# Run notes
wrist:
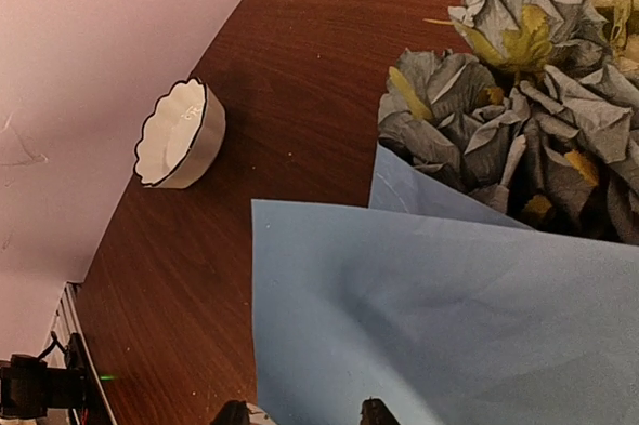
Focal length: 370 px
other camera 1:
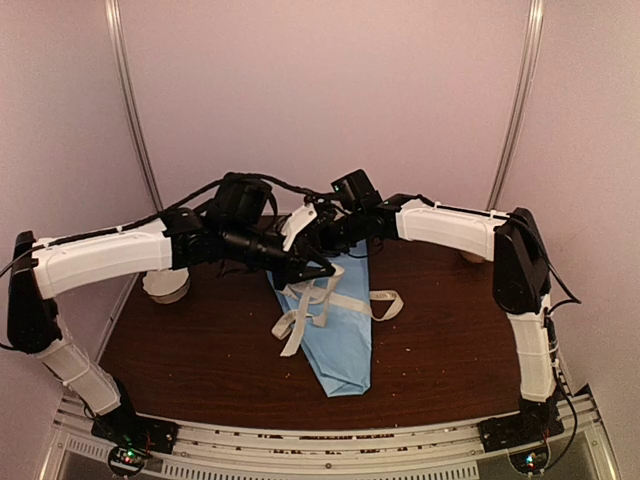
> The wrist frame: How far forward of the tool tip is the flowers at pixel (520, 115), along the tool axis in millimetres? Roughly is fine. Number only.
82
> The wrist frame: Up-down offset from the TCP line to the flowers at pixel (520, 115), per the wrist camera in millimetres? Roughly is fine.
up by 75
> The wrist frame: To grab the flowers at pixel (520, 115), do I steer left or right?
right
